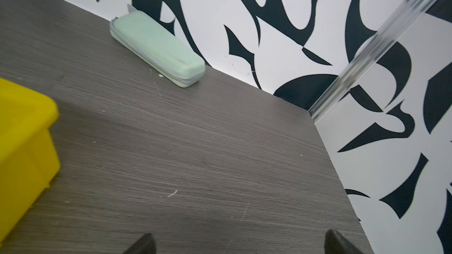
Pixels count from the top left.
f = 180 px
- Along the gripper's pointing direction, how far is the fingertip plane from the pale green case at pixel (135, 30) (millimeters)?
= 284
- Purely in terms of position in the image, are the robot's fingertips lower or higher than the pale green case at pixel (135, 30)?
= lower
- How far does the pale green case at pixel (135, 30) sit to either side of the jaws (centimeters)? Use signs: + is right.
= -18.2
